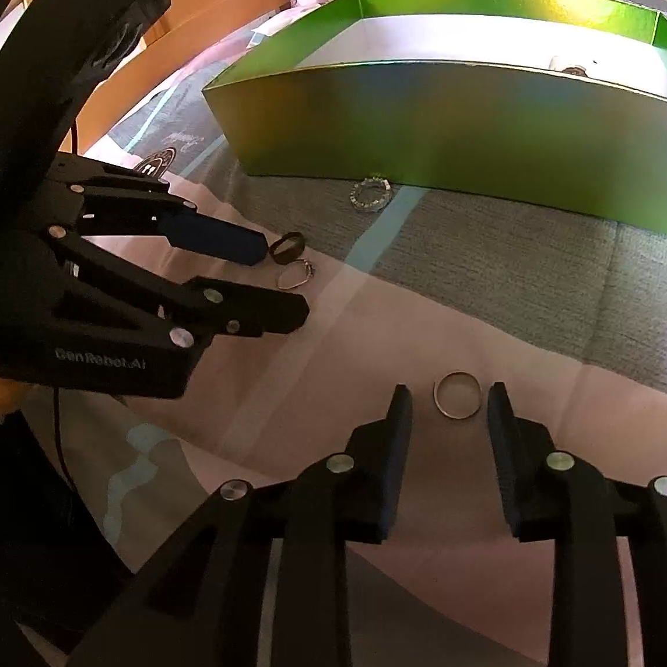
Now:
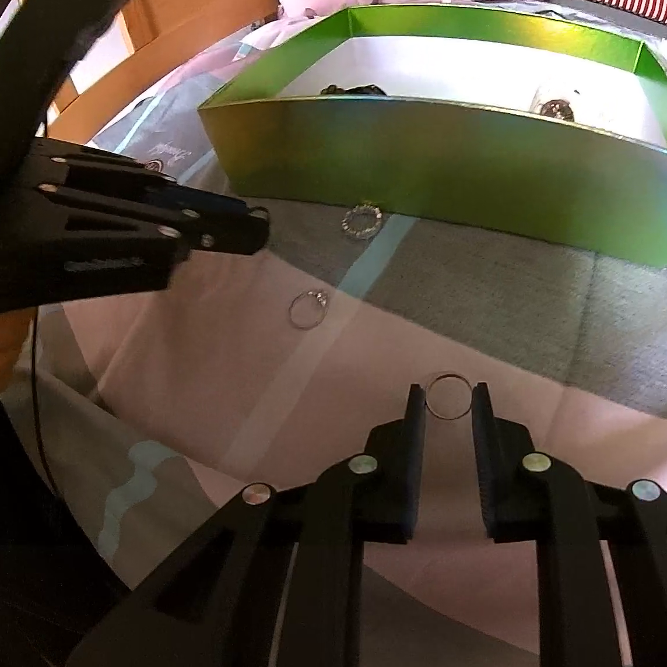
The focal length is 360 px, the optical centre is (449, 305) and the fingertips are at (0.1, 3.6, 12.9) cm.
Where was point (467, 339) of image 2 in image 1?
[478, 313]
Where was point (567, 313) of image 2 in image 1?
[586, 286]
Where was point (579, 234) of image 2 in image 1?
[599, 203]
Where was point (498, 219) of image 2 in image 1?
[513, 188]
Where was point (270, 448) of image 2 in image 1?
[268, 428]
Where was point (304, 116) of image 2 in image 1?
[311, 88]
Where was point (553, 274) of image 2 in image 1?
[571, 244]
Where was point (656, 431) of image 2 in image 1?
out of view
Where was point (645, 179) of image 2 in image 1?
out of view
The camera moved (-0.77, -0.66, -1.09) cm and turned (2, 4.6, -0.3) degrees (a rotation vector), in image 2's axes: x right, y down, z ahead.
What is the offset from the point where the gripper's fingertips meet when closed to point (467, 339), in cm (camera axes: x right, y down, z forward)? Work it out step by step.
Same point in image 1: (478, 313)
Lens distortion: small
Corrected for the turn = (478, 313) rotated by (-2, -4.6, 0.3) degrees = (449, 326)
Shift in x = 449 - 467 = -18 px
Pixels from centre = 449 - 449 = 0 px
Depth = (focal length × move right - pixels from centre × move ahead) / shift = (360 × (-0.77) - 0 × (-1.09)) / (-18) = (-277.2 - 0) / (-18) = -277.2 / (-18) = 15.4 cm
Right of the camera = (x - centre x) × depth / focal length = (467 - 449) × 15.4 / 360 = 0.8 cm
Down from the camera = (y - centre y) × depth / focal length = (339 - 305) × 15.4 / 360 = 1.5 cm
From the fingertips = (right, down, depth) - fingertips = (0.8, 1.5, 15.4) - (0.1, 3.6, 12.9) = (0.7, -2.1, 2.5) cm
Between the fingers? no
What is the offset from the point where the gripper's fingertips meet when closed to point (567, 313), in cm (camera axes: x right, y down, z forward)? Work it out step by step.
Same point in image 1: (586, 286)
Lens distortion: too large to triangulate
Depth ≈ 16.1 cm
Right of the camera = (x - centre x) × depth / focal length = (567 - 449) × 16.1 / 360 = 5.3 cm
Down from the camera = (y - centre y) × depth / focal length = (313 - 305) × 16.1 / 360 = 0.4 cm
From the fingertips = (right, down, depth) - fingertips = (5.3, 0.4, 16.1) - (0.1, 3.6, 12.9) = (5.2, -3.2, 3.2) cm
Between the fingers? no
